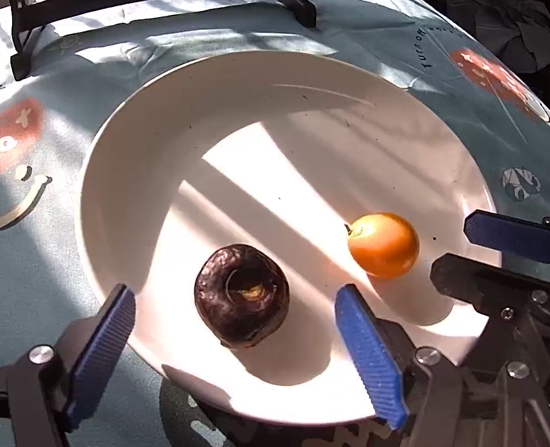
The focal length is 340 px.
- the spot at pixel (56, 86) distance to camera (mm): 236
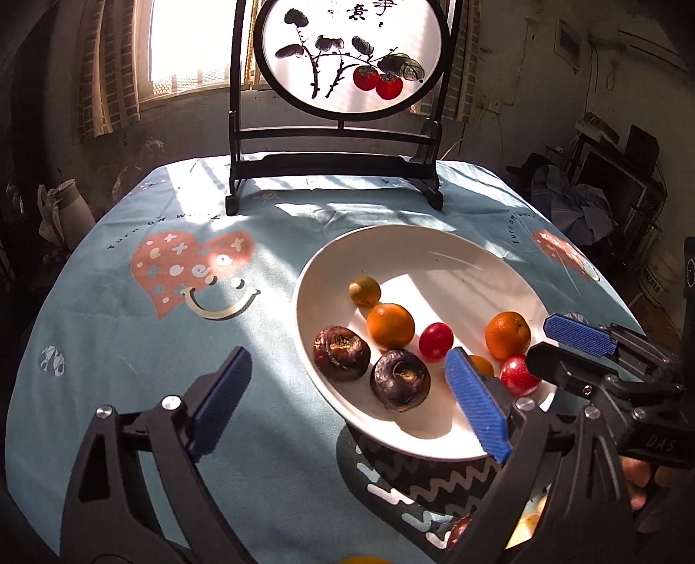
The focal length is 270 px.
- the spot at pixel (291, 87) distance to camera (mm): 340
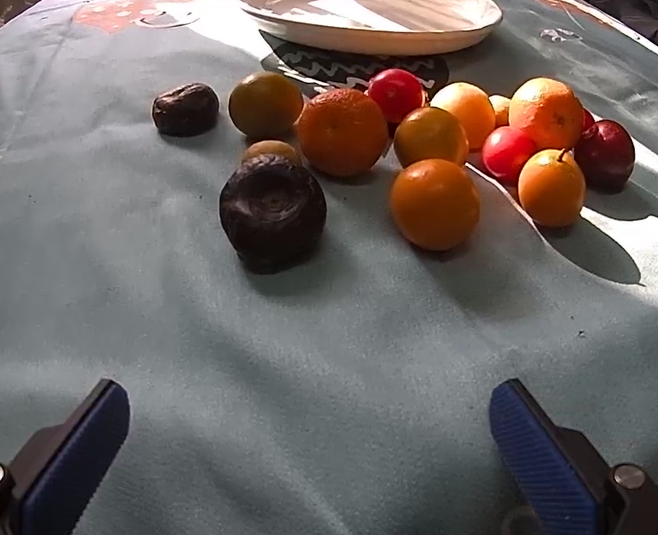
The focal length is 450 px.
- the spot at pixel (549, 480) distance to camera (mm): 78
